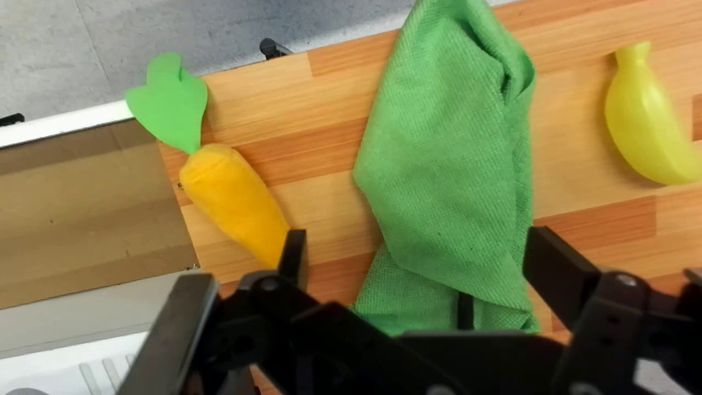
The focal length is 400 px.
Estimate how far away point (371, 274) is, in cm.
28.3
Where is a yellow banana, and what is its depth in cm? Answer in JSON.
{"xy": [646, 120], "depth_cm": 23.1}
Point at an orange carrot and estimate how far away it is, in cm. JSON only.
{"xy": [236, 197], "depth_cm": 24.4}
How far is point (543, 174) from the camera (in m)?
0.265
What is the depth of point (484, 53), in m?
0.233
